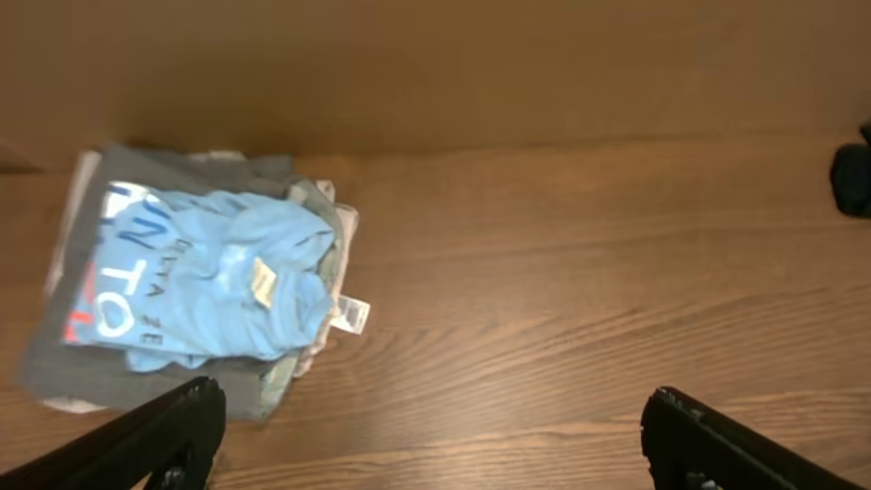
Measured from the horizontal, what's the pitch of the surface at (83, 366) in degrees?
12
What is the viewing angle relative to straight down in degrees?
25
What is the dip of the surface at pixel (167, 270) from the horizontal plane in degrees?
8
